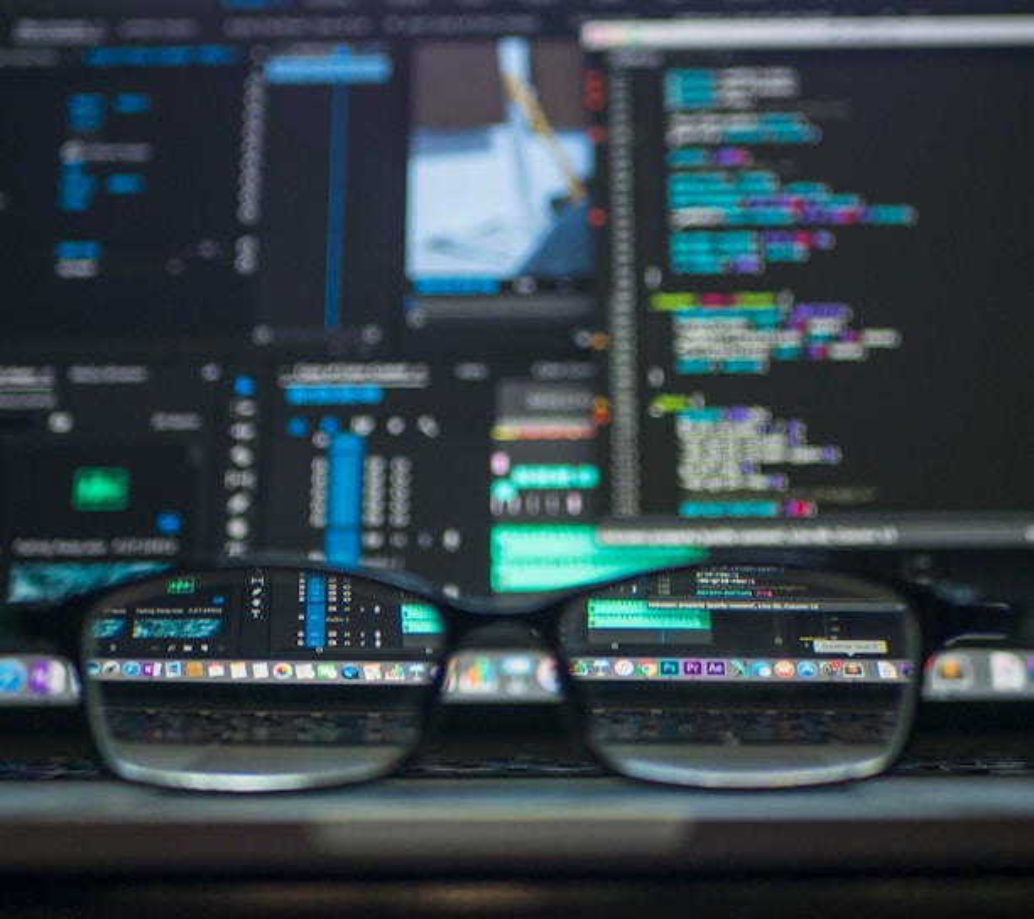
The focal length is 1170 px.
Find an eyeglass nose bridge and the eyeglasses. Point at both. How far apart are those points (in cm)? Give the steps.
Eyeglass nose bridge: at (504, 663), depth ≈ 18.7 cm
Eyeglasses: at (401, 646), depth ≈ 16.8 cm
Difference across the image ≈ 1.6 cm
Depth difference = 18.7 - 16.8 = 1.9 cm
Straight-line distance = √(difference across the image² + depth difference²) = √(1.6² + 1.9²) = 2.5 cm
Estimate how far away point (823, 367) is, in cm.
21.0
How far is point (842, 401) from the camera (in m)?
0.208
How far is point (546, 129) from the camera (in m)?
0.224
